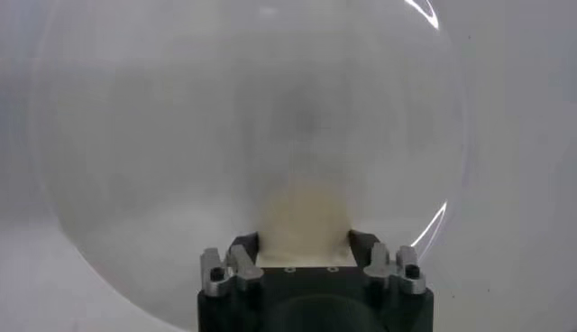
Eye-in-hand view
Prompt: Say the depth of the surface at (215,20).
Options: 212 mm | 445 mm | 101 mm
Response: 212 mm

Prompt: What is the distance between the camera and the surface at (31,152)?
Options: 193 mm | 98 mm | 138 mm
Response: 193 mm

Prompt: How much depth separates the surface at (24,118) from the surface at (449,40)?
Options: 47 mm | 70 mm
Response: 70 mm

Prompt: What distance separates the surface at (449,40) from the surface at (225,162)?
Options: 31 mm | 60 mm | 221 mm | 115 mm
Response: 221 mm

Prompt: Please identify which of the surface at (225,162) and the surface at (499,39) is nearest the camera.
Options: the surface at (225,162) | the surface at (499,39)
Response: the surface at (225,162)

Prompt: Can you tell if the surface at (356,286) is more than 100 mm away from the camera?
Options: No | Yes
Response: Yes

